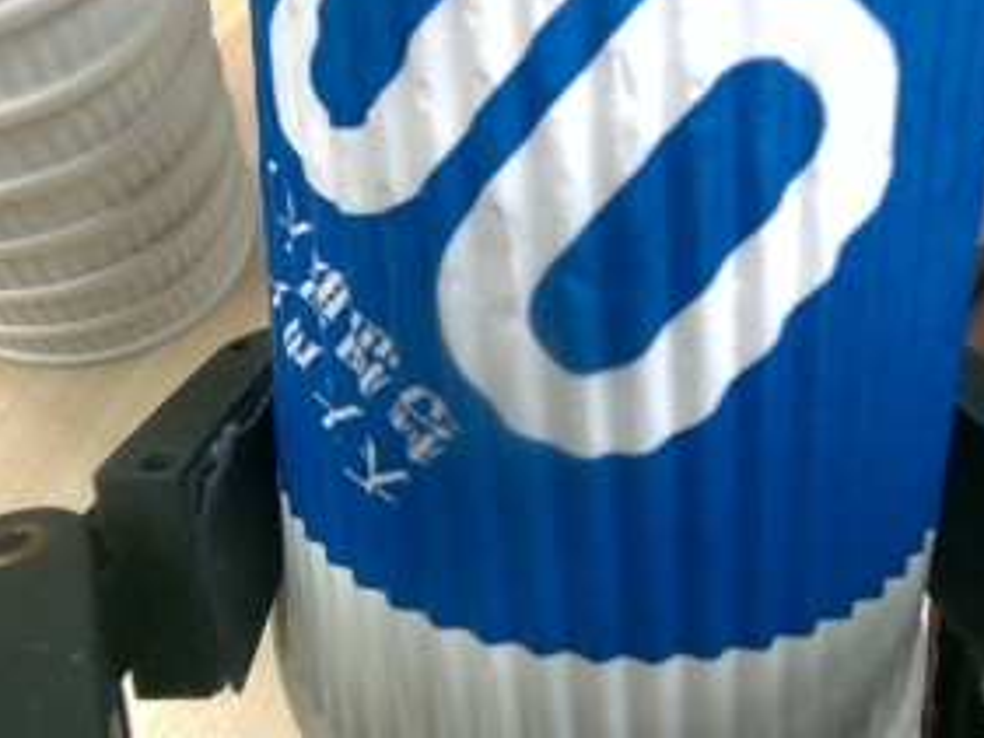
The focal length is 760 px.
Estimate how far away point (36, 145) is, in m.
0.12
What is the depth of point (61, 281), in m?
0.14
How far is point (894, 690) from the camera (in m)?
0.07
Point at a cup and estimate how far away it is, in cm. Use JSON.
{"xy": [611, 302], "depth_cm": 5.0}
